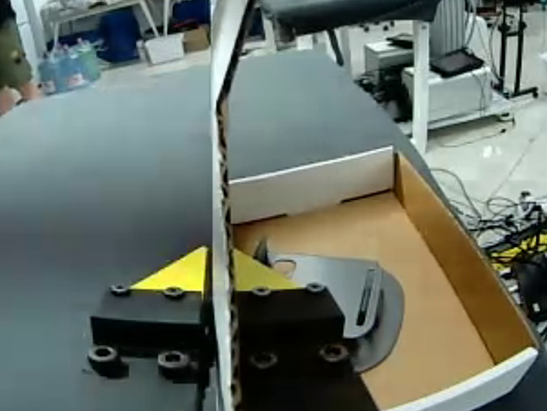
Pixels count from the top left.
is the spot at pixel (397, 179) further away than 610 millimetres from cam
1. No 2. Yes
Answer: 1.
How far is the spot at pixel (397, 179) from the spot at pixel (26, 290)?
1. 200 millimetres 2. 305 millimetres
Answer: 2.
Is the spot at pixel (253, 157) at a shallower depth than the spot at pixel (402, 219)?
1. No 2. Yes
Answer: 1.
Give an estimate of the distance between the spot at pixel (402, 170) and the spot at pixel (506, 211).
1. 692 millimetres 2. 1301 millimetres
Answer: 2.
